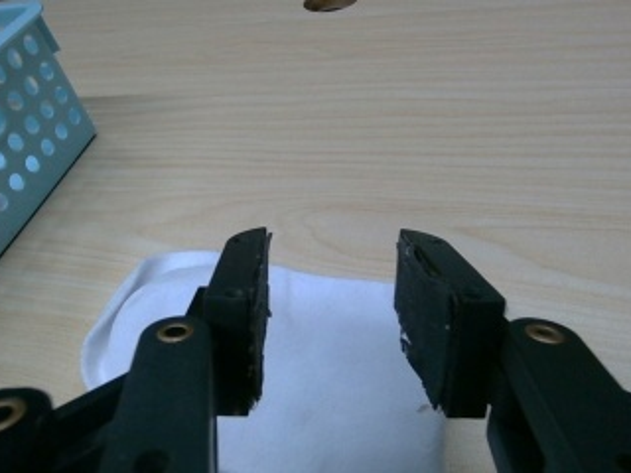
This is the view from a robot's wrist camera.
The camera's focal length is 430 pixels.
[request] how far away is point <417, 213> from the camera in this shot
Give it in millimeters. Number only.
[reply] 205
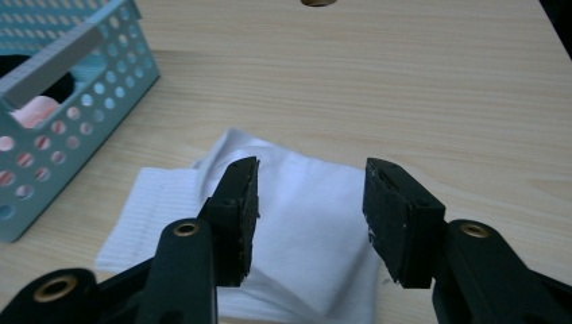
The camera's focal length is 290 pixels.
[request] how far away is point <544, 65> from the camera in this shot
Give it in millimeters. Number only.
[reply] 262
